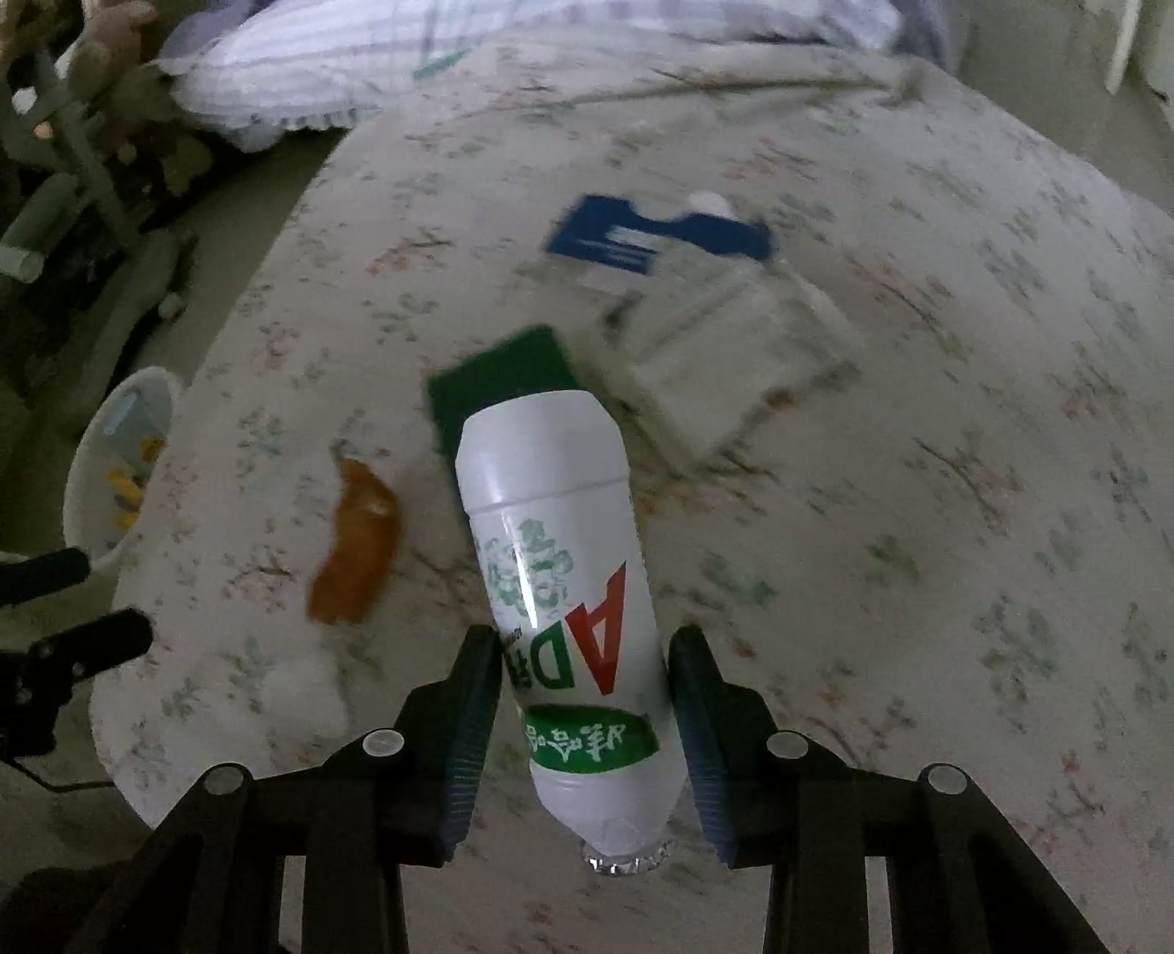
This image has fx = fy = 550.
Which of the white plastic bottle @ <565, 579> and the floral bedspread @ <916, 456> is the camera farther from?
floral bedspread
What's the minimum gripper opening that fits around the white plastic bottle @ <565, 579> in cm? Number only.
2.7
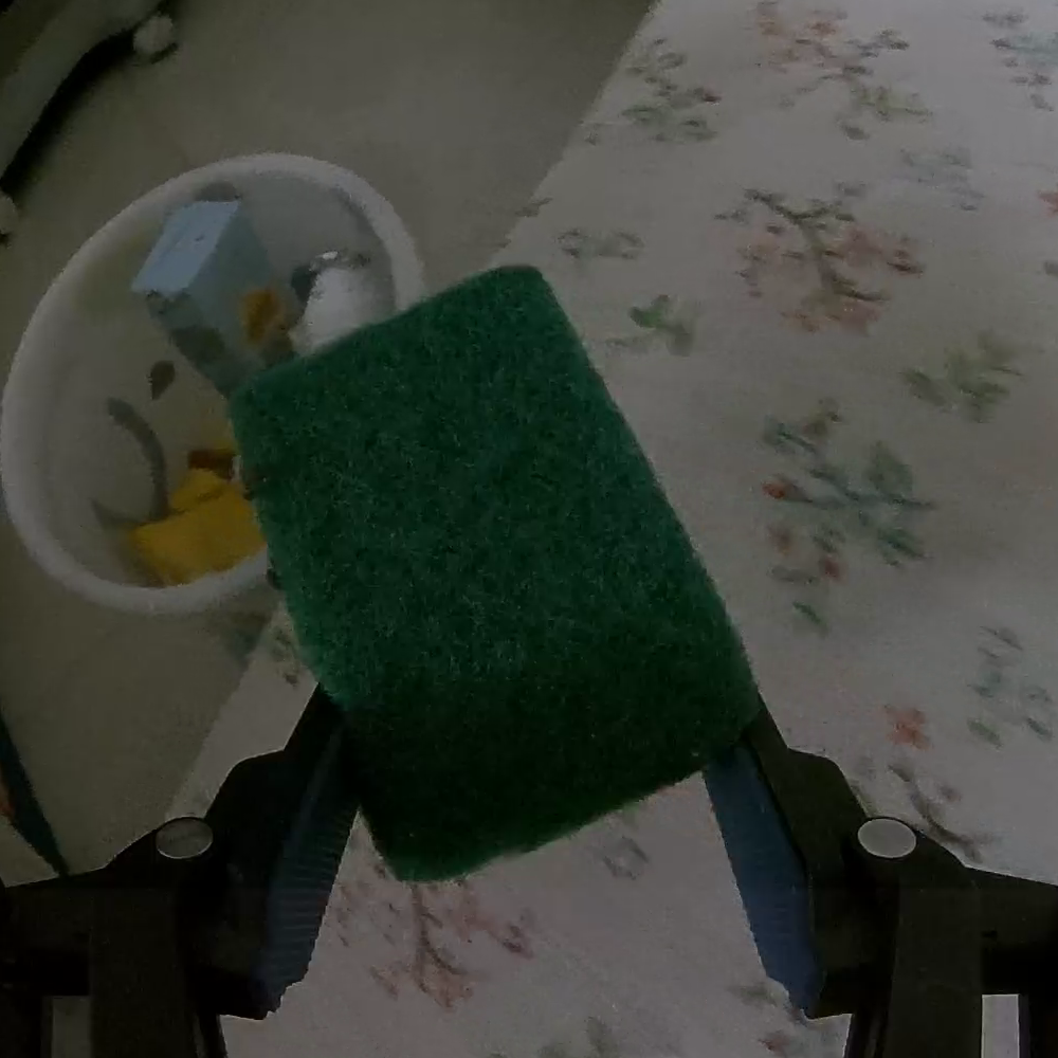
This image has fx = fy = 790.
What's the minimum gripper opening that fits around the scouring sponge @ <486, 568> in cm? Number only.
4.6
